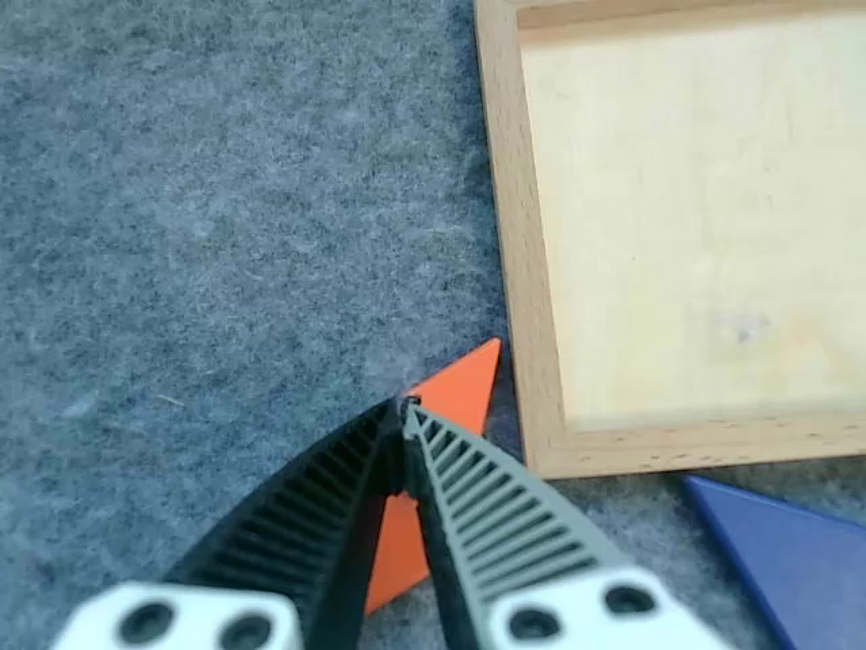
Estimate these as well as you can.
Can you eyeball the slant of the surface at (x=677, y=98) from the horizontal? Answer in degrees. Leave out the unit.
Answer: 1
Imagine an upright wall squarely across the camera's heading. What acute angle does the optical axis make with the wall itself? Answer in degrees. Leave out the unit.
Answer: 11
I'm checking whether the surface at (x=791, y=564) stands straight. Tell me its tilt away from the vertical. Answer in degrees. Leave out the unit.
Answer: 88
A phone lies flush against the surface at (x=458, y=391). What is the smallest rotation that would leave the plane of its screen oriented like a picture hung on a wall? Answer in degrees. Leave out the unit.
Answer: 85
